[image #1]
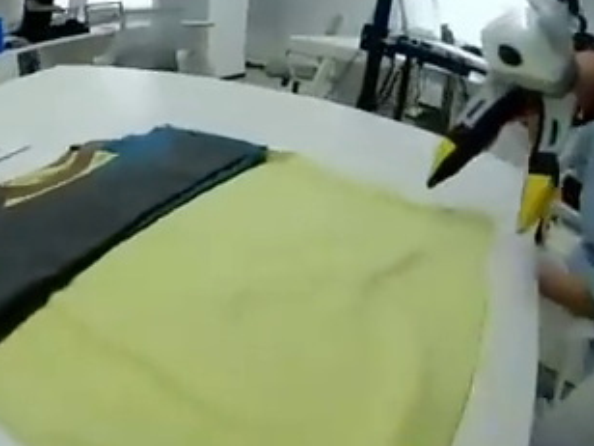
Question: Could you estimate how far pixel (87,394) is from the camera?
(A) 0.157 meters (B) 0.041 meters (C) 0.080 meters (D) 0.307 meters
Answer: (A) 0.157 meters

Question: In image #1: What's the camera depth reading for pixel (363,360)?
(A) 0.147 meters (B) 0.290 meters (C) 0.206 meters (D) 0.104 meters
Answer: (C) 0.206 meters

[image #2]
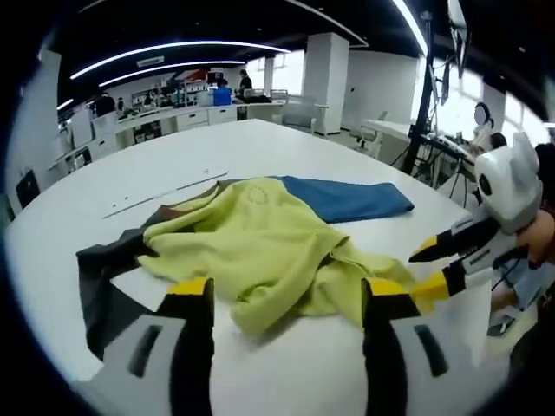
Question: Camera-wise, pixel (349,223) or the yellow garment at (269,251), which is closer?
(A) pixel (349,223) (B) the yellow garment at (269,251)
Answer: (B) the yellow garment at (269,251)

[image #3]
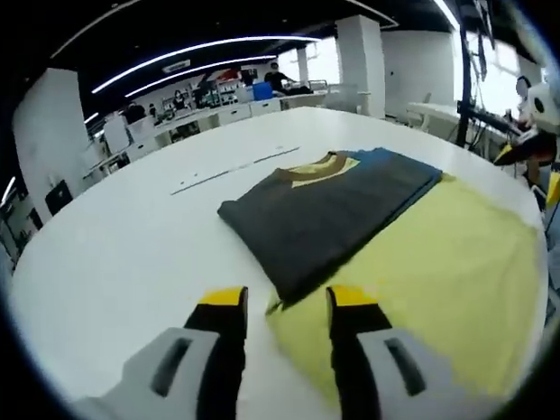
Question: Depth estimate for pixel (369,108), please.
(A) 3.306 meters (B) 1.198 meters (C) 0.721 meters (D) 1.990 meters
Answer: (A) 3.306 meters

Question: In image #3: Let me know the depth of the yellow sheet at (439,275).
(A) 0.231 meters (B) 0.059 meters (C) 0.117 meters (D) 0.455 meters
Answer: (C) 0.117 meters

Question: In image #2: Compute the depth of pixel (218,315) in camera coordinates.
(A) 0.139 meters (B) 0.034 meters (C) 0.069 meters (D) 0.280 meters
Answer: (A) 0.139 meters

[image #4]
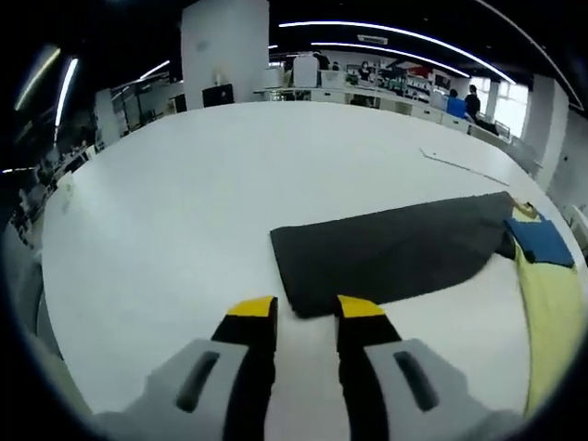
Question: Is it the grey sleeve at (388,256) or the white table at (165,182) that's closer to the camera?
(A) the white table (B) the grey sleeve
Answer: (B) the grey sleeve

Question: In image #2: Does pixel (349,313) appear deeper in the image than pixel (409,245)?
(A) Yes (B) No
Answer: (B) No

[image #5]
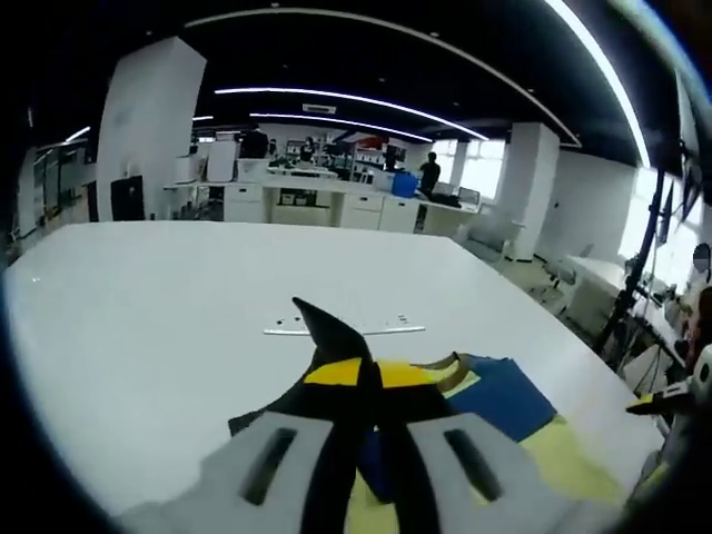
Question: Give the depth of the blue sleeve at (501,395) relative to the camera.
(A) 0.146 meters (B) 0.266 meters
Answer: (B) 0.266 meters

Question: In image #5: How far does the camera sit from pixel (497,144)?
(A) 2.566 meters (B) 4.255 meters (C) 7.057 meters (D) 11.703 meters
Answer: (B) 4.255 meters

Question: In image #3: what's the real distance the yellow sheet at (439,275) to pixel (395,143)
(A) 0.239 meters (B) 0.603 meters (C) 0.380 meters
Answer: (C) 0.380 meters

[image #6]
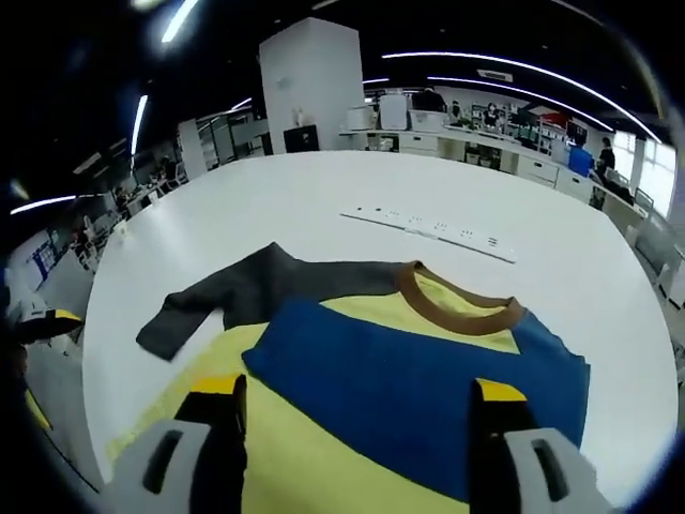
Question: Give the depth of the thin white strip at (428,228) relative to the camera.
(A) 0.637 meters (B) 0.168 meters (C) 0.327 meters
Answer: (C) 0.327 meters

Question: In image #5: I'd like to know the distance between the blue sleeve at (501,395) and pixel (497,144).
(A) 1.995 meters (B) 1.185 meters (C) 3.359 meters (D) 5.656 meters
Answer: (D) 5.656 meters

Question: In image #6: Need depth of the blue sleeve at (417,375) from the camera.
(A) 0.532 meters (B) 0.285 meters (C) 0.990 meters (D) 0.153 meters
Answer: (D) 0.153 meters

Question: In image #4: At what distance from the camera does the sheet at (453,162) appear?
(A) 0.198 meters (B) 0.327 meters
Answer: (B) 0.327 meters

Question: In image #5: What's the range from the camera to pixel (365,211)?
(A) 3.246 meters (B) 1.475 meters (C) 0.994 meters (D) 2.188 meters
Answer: (D) 2.188 meters

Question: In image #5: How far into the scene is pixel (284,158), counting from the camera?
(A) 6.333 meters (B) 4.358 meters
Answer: (B) 4.358 meters

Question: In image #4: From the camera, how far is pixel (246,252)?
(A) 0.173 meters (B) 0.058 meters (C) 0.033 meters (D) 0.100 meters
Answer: (A) 0.173 meters

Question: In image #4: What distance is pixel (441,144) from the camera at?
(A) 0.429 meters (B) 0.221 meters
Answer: (A) 0.429 meters

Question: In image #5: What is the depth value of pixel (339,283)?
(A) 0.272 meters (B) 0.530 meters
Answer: (B) 0.530 meters

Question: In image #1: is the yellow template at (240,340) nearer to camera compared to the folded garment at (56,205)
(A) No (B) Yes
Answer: (B) Yes

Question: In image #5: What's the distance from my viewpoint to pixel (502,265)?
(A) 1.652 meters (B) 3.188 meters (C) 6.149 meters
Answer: (B) 3.188 meters

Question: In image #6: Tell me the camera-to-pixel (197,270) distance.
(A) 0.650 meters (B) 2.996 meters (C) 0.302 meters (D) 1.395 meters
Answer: (C) 0.302 meters

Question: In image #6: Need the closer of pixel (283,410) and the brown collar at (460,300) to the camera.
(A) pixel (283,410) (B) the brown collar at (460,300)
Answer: (A) pixel (283,410)

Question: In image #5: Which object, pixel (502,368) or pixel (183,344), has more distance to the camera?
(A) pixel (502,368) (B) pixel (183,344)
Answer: (A) pixel (502,368)

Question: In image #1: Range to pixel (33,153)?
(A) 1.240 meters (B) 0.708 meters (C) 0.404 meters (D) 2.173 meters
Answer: (C) 0.404 meters

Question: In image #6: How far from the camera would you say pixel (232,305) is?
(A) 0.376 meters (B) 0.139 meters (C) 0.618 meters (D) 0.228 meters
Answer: (D) 0.228 meters

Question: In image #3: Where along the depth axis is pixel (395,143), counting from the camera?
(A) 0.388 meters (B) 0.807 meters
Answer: (A) 0.388 meters

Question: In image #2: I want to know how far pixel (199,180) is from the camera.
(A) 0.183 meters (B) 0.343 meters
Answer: (B) 0.343 meters

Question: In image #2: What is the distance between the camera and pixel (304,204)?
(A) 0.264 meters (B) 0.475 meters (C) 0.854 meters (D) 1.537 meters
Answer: (A) 0.264 meters

